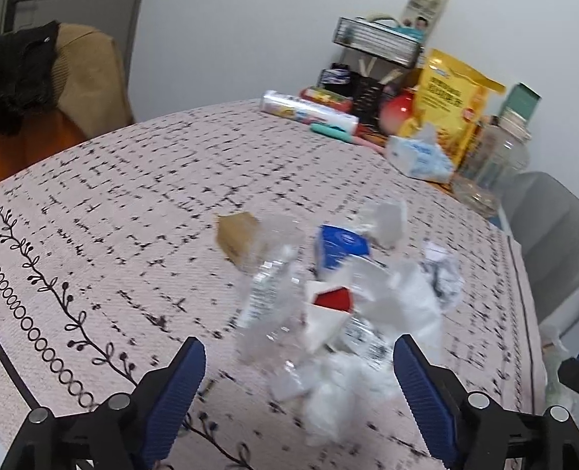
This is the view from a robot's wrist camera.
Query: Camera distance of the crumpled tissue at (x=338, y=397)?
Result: 149 mm.
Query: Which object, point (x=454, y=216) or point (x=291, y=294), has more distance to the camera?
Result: Point (x=454, y=216).
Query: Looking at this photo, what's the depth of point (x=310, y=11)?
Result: 935 mm.
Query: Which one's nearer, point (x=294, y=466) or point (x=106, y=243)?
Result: Point (x=294, y=466).
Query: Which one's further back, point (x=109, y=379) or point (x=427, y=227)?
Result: Point (x=427, y=227).
